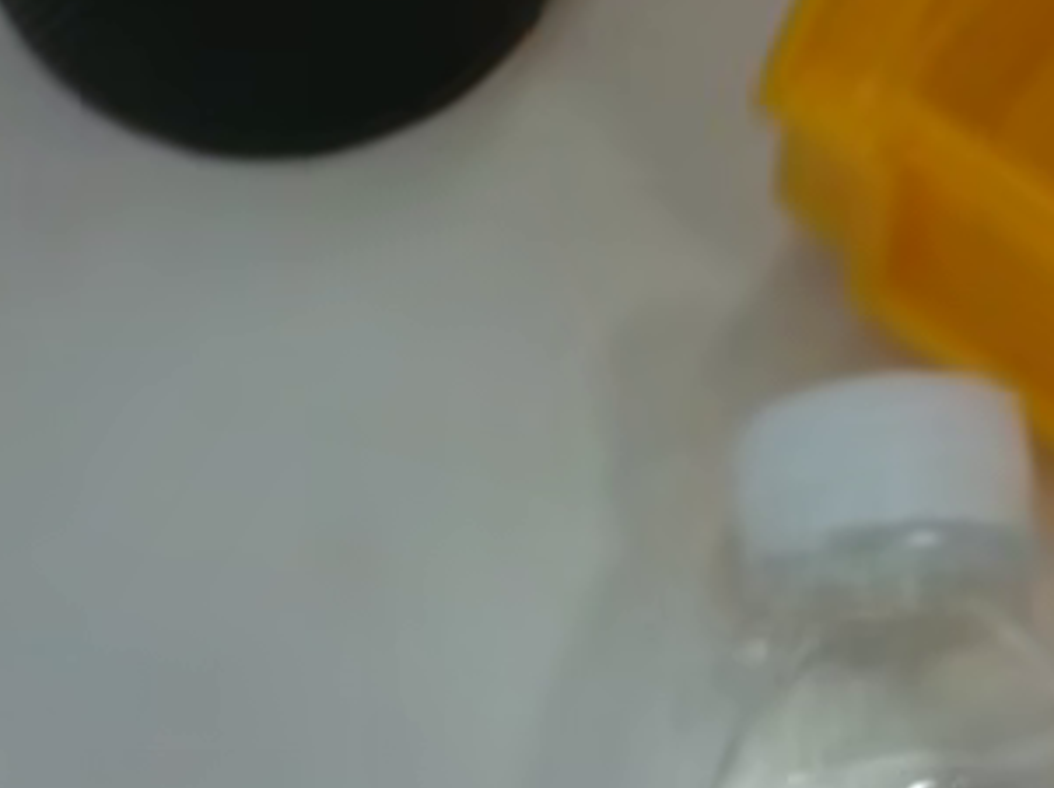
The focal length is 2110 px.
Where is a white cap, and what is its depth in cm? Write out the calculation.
Pixel: (898, 450)
Endpoints: (735, 474), (1028, 445)
Apparent size = √((1028 - 735)² + (474 - 445)²) = 294 px
Real size ≈ 3.2 cm
Depth = focal length × real size / apparent size = 2110 × 3.2 / 294 = 23.0 cm
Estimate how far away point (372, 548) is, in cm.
26.3
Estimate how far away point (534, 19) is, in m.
0.280
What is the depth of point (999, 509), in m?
0.226
